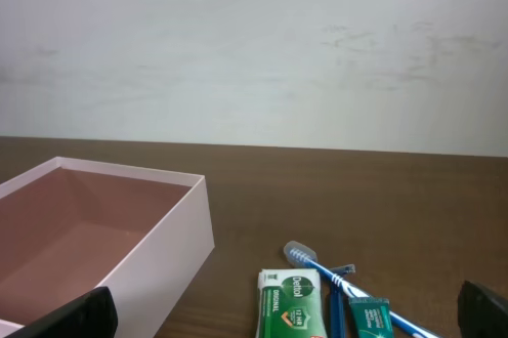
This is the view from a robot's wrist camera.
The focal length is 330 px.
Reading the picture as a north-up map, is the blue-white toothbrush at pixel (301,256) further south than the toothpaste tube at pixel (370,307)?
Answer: No
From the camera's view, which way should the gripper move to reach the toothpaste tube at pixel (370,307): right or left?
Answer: Right
